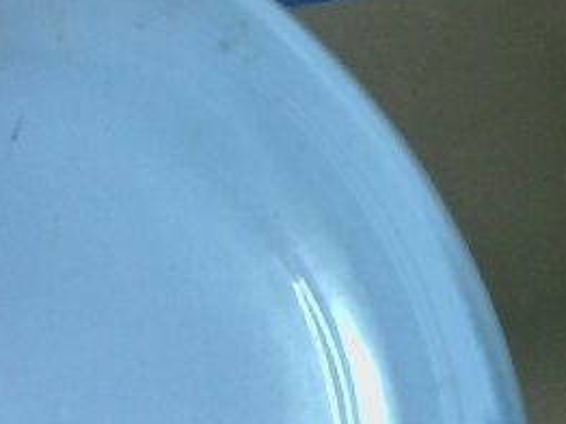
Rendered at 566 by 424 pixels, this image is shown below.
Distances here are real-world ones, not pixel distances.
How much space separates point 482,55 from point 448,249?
0.081m

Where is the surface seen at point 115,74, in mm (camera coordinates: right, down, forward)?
(-31, -26, 198)

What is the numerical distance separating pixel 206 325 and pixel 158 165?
0.034 meters

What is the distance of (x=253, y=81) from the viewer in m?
0.192

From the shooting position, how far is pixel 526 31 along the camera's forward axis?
234 millimetres

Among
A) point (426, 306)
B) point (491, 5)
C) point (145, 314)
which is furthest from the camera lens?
point (491, 5)

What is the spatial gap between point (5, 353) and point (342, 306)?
7.3 cm

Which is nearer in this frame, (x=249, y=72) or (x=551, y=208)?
(x=249, y=72)

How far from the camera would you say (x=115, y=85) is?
0.653 ft

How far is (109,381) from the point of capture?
21.7cm

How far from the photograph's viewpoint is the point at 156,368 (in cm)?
21.4

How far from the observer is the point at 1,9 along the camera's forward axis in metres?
0.196

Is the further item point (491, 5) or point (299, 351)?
point (491, 5)

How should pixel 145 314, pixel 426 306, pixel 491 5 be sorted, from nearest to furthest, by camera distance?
1. pixel 426 306
2. pixel 145 314
3. pixel 491 5

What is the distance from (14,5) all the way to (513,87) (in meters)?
0.114

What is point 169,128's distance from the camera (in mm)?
200

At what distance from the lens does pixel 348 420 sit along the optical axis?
201 millimetres

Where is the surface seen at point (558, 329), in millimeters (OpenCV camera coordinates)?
(70, 30, 251)

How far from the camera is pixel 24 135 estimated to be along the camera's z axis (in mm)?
208

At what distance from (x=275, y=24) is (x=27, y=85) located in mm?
54

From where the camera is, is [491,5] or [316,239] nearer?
[316,239]

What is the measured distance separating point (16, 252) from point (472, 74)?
110 mm

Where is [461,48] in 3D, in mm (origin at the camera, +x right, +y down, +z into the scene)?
(43, -39, 239)
